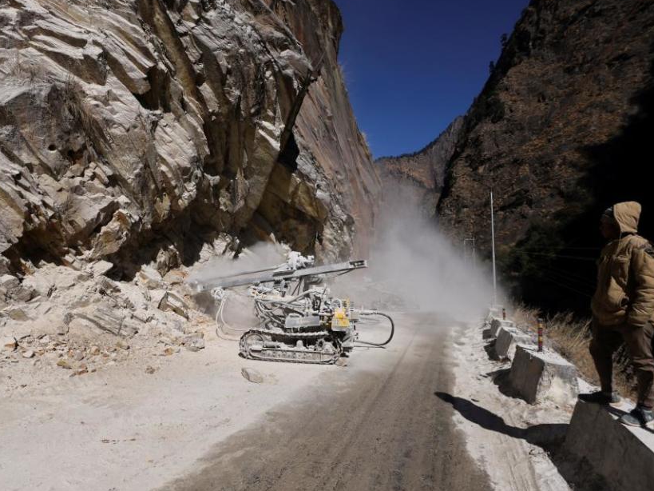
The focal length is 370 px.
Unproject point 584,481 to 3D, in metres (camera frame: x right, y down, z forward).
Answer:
(2.26, 2.07, 3.24)

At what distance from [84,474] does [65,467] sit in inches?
8.3

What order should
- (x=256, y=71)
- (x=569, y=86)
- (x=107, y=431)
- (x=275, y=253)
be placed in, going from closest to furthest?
(x=107, y=431), (x=256, y=71), (x=275, y=253), (x=569, y=86)

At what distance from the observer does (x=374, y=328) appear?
13168 mm

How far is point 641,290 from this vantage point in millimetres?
3057

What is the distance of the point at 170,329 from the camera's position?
7730mm

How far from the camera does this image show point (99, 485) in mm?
3119

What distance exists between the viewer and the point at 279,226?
652 inches

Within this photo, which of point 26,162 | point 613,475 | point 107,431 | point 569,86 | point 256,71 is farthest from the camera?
point 569,86

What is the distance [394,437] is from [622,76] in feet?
154

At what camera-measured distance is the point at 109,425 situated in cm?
415

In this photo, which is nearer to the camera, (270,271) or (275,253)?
(270,271)

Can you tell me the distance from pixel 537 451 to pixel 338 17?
2820 cm

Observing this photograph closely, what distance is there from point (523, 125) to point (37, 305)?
47.9 meters

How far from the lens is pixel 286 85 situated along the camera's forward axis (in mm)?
13752

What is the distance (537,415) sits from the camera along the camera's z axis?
4.76 metres

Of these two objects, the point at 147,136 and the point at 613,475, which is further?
the point at 147,136

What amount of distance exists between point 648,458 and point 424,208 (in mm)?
64567

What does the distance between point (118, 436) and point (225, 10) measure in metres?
11.6

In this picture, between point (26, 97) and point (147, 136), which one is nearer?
point (26, 97)

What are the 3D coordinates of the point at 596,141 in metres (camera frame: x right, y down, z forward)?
(24.99, -9.59, 33.89)

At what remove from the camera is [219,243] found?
12270 millimetres

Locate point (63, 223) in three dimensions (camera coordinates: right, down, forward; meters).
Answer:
(-4.75, -0.40, 6.87)
